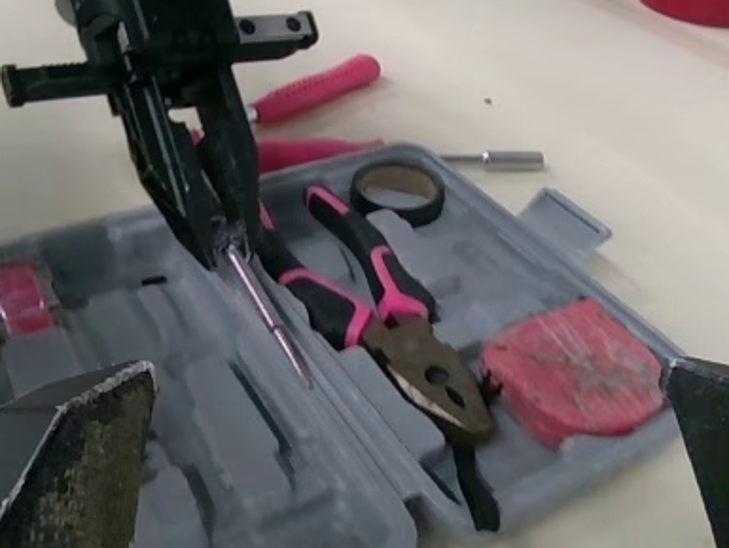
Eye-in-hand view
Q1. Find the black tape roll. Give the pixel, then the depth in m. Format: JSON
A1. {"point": [396, 184], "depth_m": 0.357}

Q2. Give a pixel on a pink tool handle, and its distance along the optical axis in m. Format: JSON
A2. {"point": [311, 80], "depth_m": 0.451}

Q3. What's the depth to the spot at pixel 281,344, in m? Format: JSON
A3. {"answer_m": 0.262}

